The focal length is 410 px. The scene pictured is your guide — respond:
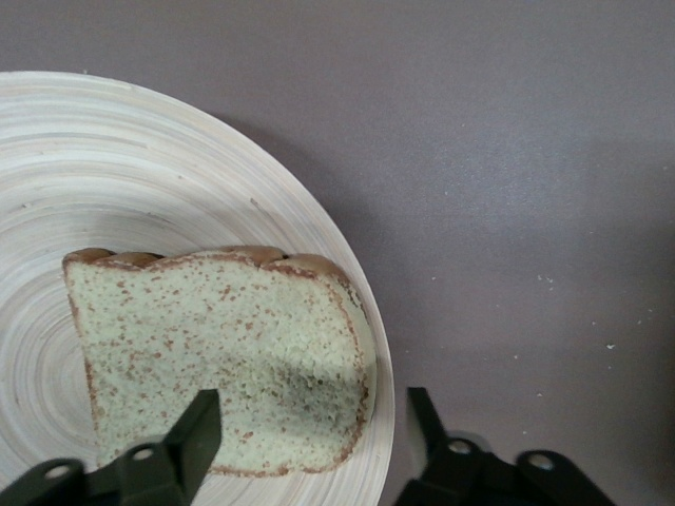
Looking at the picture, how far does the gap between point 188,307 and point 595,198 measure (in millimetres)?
217

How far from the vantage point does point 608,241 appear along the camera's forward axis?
0.731 ft

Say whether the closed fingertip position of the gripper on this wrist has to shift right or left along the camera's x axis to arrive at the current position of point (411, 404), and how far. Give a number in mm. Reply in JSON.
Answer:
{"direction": "right", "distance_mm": 36}

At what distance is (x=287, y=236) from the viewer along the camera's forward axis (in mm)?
186

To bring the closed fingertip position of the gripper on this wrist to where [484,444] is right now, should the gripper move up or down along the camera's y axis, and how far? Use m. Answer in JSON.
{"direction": "down", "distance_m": 0.051}

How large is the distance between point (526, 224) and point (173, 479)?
202 mm

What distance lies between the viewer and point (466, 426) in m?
0.24

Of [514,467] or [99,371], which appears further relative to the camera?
[99,371]

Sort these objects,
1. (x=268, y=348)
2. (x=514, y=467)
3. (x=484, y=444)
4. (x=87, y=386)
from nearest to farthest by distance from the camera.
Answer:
(x=514, y=467) → (x=268, y=348) → (x=87, y=386) → (x=484, y=444)

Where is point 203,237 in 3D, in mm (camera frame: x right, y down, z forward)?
(-66, -8, 196)

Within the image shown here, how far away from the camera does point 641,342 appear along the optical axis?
0.23m

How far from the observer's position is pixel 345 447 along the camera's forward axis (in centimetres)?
17.9

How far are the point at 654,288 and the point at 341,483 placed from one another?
0.20 metres

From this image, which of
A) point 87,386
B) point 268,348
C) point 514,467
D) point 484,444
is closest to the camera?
point 514,467

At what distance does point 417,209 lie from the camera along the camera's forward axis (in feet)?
0.72

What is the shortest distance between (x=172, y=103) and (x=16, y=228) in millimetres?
103

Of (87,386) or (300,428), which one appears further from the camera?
(87,386)

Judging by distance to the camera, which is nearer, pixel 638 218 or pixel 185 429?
pixel 185 429

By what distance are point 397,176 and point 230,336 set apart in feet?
0.39

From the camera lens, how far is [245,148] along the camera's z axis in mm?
175

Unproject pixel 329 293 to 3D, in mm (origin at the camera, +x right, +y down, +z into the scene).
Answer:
(-4, 16, 167)

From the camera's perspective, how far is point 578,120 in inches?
8.46

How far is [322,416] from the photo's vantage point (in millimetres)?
181

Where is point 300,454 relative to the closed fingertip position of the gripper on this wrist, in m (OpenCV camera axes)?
(-0.007, 0.032, 0.023)

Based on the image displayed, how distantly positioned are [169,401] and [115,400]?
0.091ft

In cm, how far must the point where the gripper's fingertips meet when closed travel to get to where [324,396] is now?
1.6

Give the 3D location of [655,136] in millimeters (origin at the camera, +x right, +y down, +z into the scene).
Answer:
(169, -63, 216)
